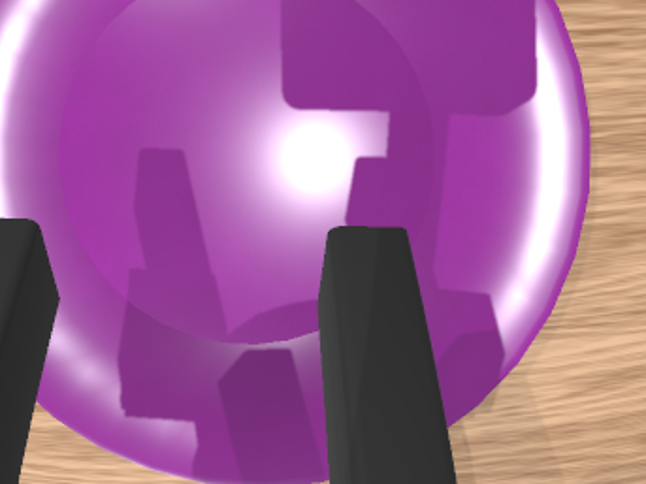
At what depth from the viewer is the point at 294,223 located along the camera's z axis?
20.1 cm

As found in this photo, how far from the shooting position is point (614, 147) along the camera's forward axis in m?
0.197

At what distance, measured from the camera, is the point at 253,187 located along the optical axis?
0.200m

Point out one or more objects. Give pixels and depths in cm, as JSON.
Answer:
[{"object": "plate", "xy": [253, 121], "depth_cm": 19.6}]

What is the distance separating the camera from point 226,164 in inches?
7.82

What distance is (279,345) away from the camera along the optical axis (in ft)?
0.682

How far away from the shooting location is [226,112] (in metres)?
0.196
